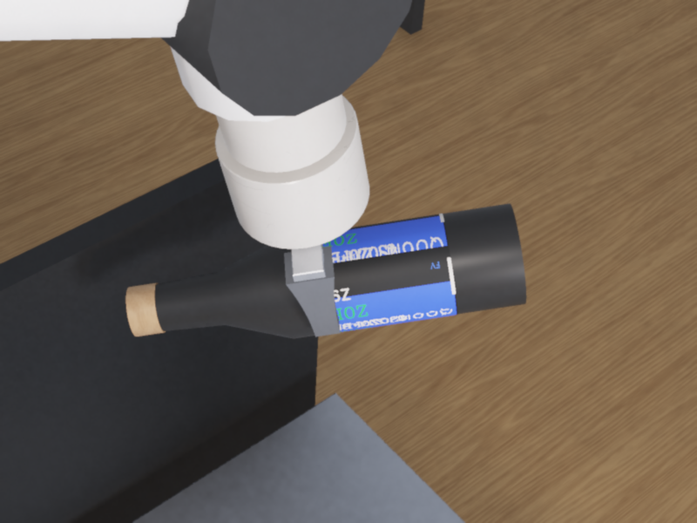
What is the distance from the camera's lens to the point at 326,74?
50.9 cm

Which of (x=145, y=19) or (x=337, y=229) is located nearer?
(x=145, y=19)

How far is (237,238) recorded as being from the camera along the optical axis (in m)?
0.829

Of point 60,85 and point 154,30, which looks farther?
point 60,85

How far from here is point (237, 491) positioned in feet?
2.990

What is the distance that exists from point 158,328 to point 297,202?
0.501ft

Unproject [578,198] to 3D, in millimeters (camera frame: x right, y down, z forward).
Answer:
(409, -113, 2099)

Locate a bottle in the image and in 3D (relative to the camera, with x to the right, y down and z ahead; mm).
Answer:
[366,279], at (10, 10, 667)

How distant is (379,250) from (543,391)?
3.863 feet

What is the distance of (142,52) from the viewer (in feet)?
7.644

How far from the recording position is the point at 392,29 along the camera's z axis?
1.703ft

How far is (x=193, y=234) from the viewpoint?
2.605 feet

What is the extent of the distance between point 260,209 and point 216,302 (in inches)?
4.20

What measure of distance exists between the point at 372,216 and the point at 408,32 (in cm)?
54.5

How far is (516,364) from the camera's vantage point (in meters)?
1.829

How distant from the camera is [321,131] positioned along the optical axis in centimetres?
56.9

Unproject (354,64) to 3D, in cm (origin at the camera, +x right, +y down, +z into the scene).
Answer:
(0.2, -8.7, 51.7)

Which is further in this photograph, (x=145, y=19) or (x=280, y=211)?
(x=280, y=211)
